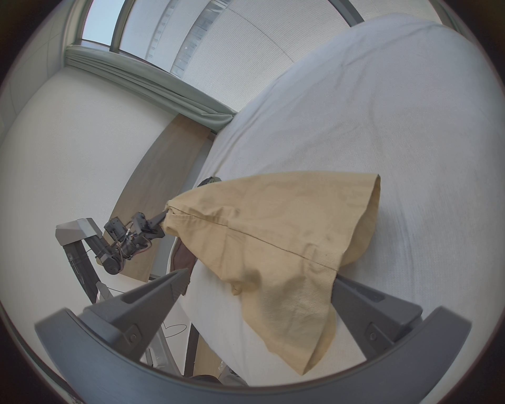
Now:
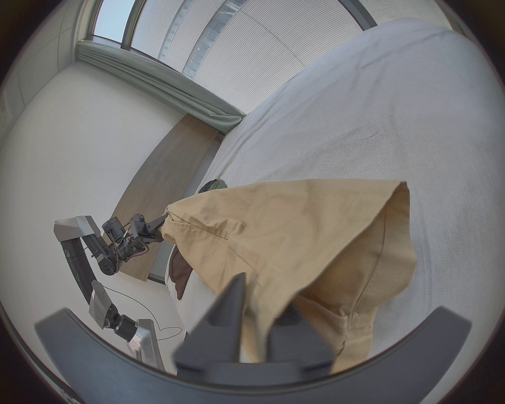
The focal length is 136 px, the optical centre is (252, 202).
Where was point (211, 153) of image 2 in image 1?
[204, 152]
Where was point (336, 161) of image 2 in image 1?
[322, 153]
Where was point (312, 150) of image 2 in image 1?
[301, 144]
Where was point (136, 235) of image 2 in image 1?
[139, 231]
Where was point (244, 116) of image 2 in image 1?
[235, 114]
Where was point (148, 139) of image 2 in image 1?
[141, 141]
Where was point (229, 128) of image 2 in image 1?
[220, 126]
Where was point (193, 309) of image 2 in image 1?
[199, 301]
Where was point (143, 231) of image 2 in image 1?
[145, 227]
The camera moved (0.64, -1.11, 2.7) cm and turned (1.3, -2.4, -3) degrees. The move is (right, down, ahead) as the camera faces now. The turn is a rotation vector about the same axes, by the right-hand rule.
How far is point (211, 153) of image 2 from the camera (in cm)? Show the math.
Same point in image 1: (204, 152)
Lens distortion: small
Without the rotation = (204, 152) rotated by (-1.3, 2.4, 3) degrees = (213, 154)
Disparity in x = 213 - 211 = 2 px, too small to triangulate
Depth by eye ≈ 125.1 cm
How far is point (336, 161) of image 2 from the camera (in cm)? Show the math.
Same point in image 1: (322, 153)
Lens distortion: too large to triangulate
Depth by eye ≈ 19.2 cm
